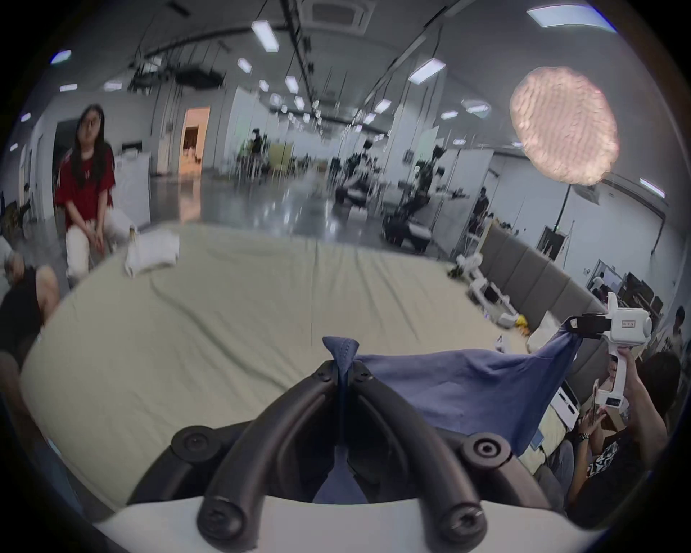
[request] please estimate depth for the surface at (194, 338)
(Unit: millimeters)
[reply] 369 mm, roughly.
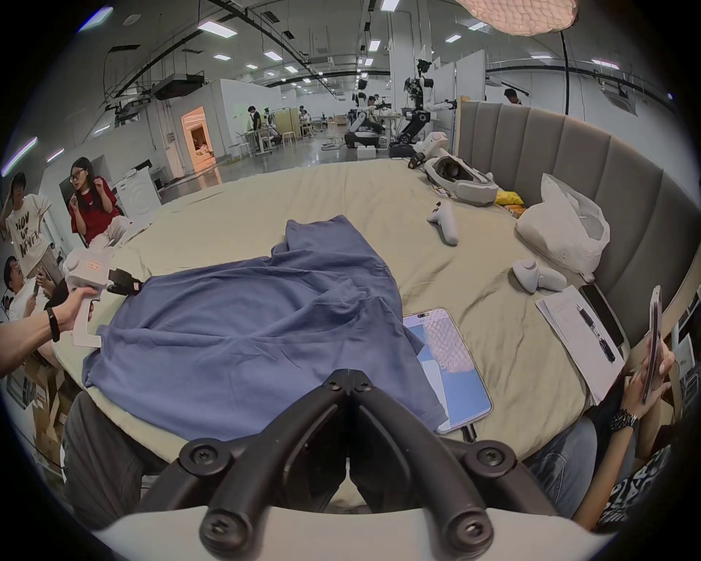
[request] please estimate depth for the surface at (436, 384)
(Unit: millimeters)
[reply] 195 mm, roughly.
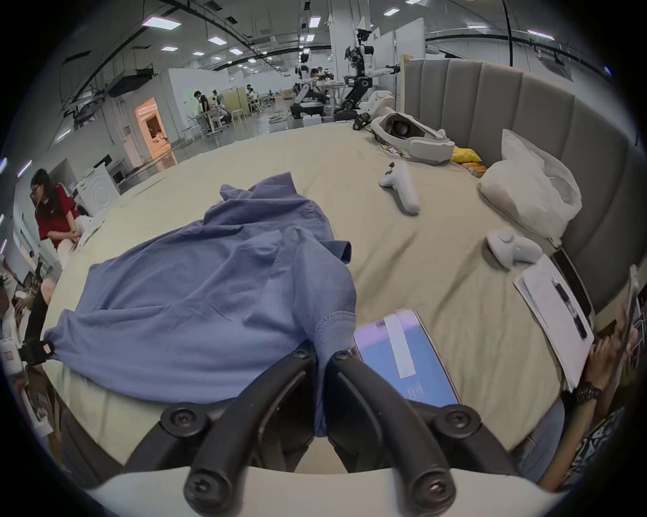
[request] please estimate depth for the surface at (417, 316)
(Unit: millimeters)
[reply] 178 mm, roughly.
